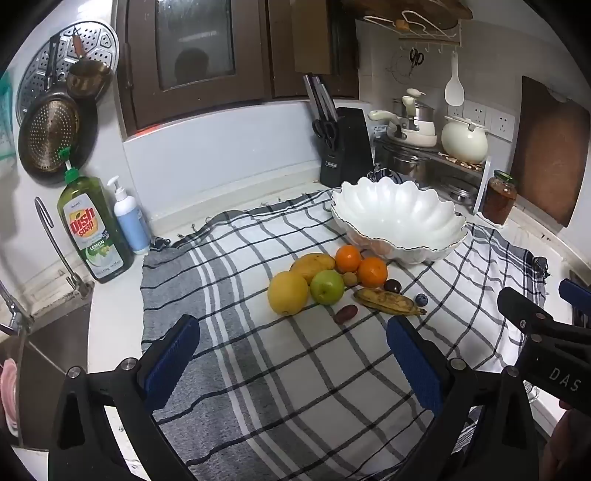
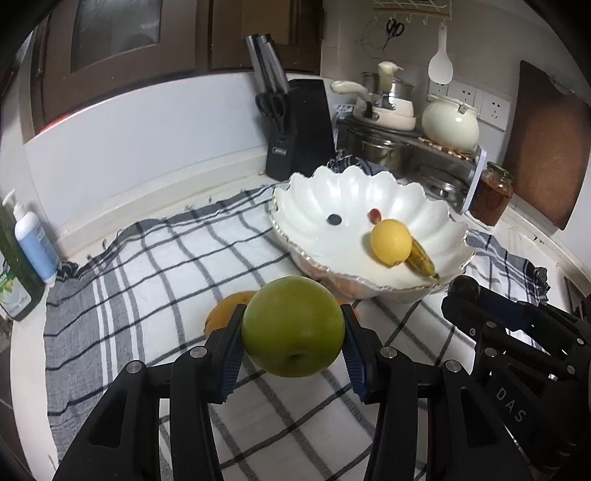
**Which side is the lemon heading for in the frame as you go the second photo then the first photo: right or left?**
left

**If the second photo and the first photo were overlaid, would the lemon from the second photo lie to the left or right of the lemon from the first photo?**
right

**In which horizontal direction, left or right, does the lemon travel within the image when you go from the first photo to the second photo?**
right

